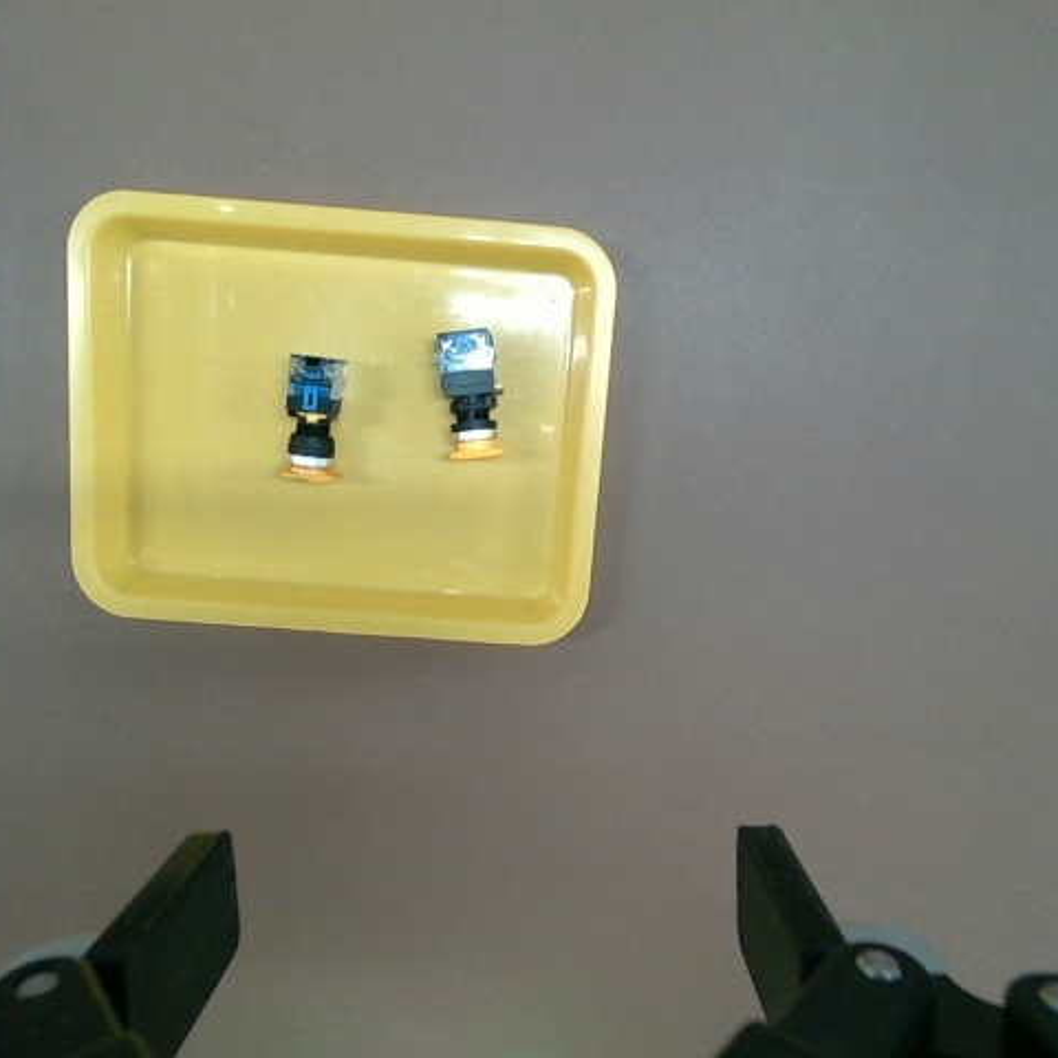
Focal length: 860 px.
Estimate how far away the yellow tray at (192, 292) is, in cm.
53.4
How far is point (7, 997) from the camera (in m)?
0.10
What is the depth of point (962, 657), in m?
0.59
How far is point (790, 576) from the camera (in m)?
0.58
